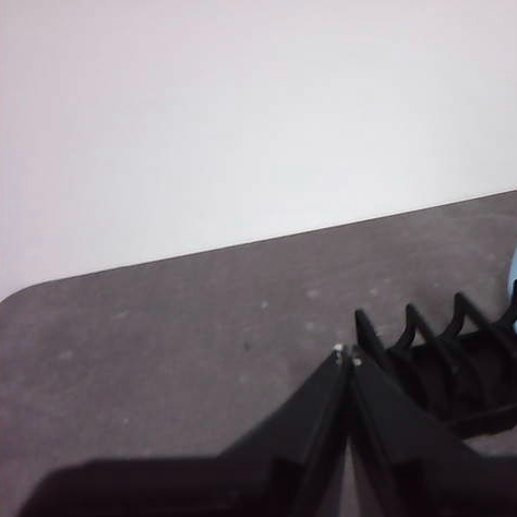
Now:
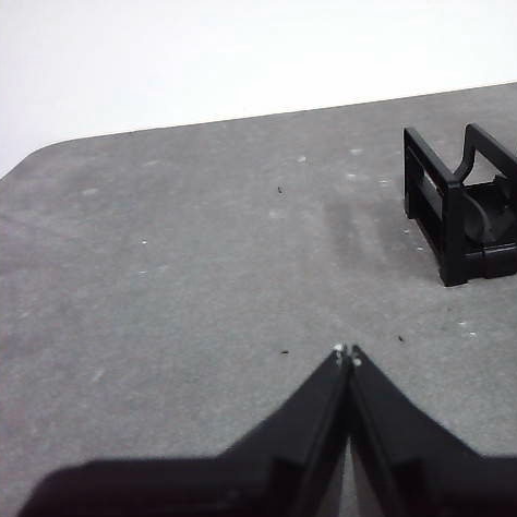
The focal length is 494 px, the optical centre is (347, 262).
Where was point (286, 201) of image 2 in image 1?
[253, 360]
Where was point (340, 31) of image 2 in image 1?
[291, 172]
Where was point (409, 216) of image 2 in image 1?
hidden
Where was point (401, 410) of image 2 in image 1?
on the gripper
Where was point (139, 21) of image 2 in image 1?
[104, 176]
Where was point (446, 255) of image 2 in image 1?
hidden
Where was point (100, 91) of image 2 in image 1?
[68, 238]
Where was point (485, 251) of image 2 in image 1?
hidden
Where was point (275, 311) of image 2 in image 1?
hidden
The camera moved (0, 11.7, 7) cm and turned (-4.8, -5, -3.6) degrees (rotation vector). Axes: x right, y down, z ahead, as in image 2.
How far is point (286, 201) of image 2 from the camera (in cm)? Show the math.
In image 1: (253, 360)
Lens distortion: small
With the camera's turn undone = (253, 360) rotated by (4.8, 5, 3.6) degrees = (293, 312)
Shift in y = 312 - 201 = 111 px
Pixels from centre = 312 - 262 = 50 px
Depth = (focal length * move down - pixels from centre * move ahead) / shift = (494 * 11.7 - 50 * 7) / 111 = (5779.8 - 350) / 111 = 5429.8 / 111 = 48.9 cm
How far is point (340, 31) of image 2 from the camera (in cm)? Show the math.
In image 1: (291, 172)
Lens distortion: small
With the camera's turn undone = (291, 172) rotated by (4.8, 5, 3.6) degrees = (341, 127)
Shift in y = 127 - 31 = 96 px
Pixels from centre = 127 - 262 = -135 px
Depth = (focal length * move down - pixels from centre * move ahead) / shift = (494 * 11.7 - (-135) * 7) / 96 = (5779.8 - (-945)) / 96 = 6724.8 / 96 = 70.0 cm
